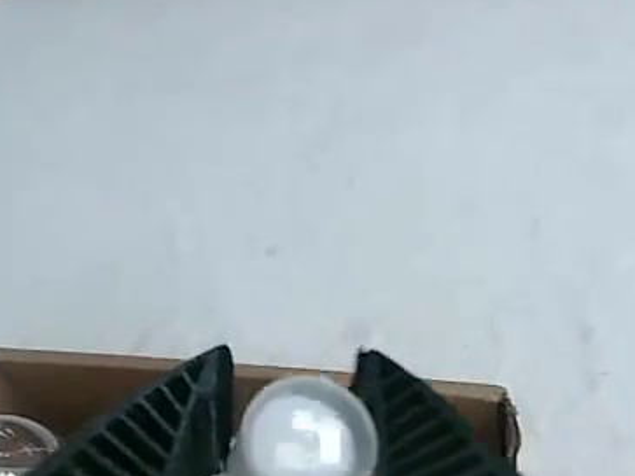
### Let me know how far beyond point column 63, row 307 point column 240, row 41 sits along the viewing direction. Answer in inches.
3.2 in

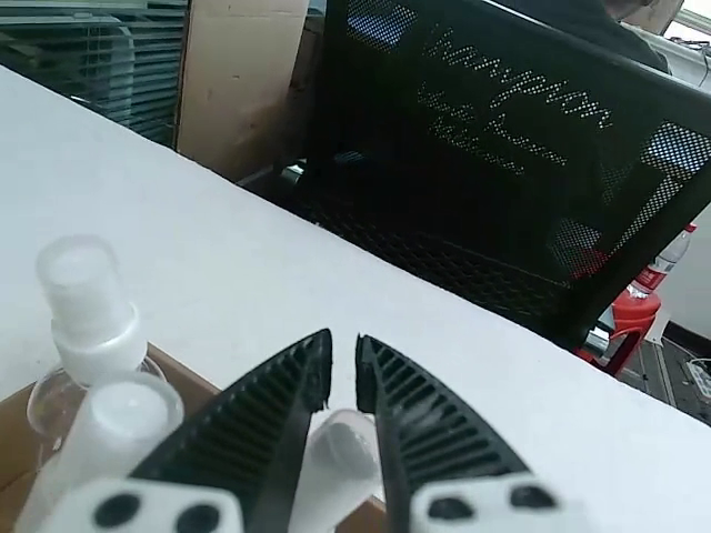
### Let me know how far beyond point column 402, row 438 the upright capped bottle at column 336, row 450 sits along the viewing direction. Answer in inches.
1.6 in

